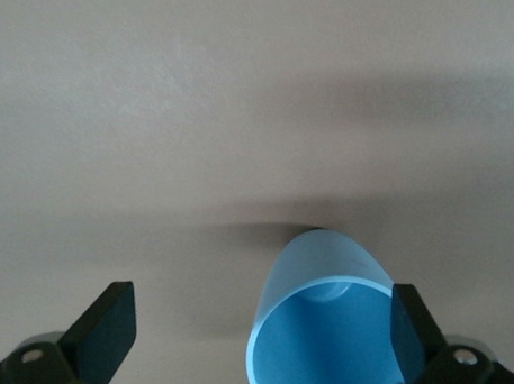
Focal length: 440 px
How far apart are the fingertips and the blue cup @ (315, 341), in mm? Number only.

87

